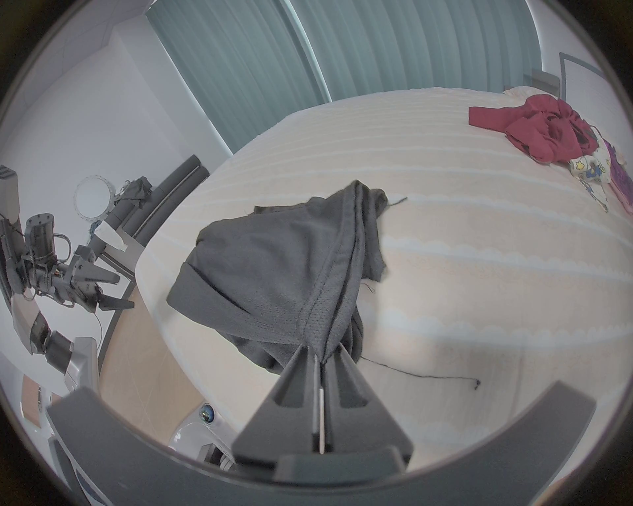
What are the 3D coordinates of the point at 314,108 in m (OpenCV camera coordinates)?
(-0.014, -1.022, 0.979)

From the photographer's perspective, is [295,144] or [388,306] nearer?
[388,306]

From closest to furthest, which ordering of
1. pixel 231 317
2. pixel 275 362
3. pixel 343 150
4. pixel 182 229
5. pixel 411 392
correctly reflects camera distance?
pixel 411 392, pixel 275 362, pixel 231 317, pixel 343 150, pixel 182 229

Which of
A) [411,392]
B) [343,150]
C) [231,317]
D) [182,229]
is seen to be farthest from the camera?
[182,229]

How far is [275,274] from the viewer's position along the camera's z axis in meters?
0.165

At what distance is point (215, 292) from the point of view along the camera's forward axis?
185mm

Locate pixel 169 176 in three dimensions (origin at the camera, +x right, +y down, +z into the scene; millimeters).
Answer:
(-1651, -870, 1459)

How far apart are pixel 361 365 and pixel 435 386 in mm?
57

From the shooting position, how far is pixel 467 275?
119 mm

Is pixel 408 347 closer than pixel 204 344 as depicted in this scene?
Yes

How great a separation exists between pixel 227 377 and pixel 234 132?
248.8cm

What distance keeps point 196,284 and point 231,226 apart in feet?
0.330

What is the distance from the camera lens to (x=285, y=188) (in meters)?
0.319

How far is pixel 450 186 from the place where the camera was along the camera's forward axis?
0.180 meters

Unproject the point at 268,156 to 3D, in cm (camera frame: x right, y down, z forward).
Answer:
(-15.9, -32.5, 51.5)

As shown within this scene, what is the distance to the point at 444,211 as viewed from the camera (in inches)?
6.41

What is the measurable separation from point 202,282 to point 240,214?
0.559 feet

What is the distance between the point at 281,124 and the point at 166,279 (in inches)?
44.47

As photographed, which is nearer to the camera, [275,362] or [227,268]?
[275,362]

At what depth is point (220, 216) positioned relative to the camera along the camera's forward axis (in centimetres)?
36.1

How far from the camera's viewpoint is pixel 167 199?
4.873 feet

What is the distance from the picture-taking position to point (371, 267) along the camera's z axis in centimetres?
15.0

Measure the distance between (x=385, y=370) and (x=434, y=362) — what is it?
0.036 meters
